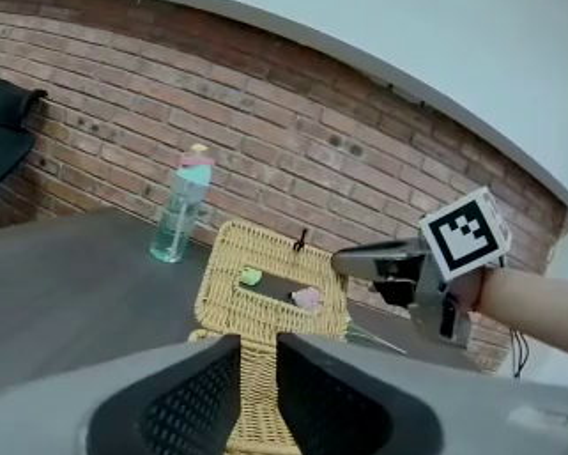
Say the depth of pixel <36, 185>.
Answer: Approximately 72.1 centimetres.
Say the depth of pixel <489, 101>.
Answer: Approximately 65.7 centimetres.
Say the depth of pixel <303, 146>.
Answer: Approximately 77.3 centimetres.
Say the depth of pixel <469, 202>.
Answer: Approximately 22.7 centimetres.
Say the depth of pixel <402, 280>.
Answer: Approximately 28.5 centimetres.
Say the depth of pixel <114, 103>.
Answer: Approximately 70.2 centimetres.
